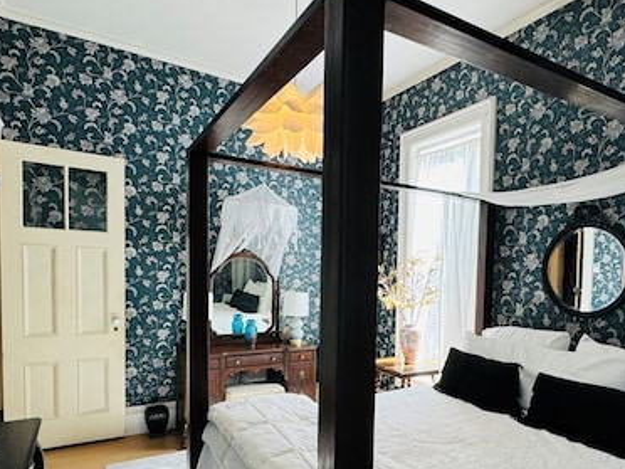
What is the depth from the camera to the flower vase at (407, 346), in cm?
360.9
